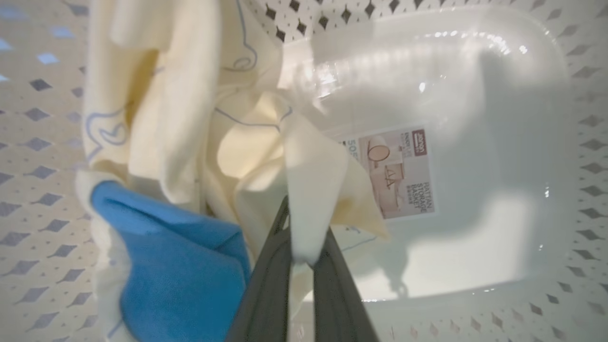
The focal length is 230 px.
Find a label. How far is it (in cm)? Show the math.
Pixel: (398, 174)
Edges: (382, 131), (395, 218)
Size in the image = sqrt((395 - 382)^2 + (218 - 131)^2) = 88 px
True size: about 5.7 cm
Distance from the camera = focal length * true size / size in the image = 230 * 5.7 / 88 = 14.9 cm
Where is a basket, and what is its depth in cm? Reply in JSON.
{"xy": [498, 228], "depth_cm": 14.9}
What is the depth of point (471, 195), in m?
0.145
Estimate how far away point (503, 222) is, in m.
0.148
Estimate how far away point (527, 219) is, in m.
0.147
